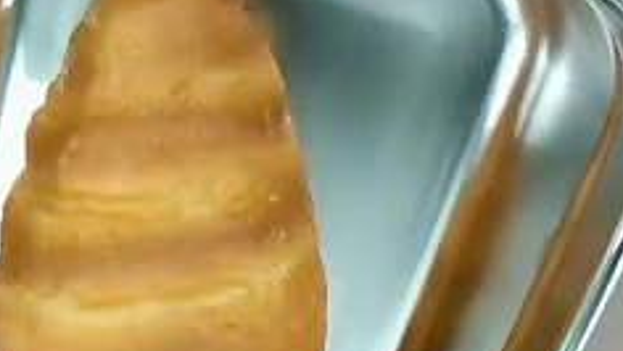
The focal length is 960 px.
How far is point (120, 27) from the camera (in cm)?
16.5
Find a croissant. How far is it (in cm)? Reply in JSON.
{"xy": [162, 246], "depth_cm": 16.9}
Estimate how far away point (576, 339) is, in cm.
15.3
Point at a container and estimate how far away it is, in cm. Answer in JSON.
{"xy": [595, 98], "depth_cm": 15.8}
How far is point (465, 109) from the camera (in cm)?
19.2
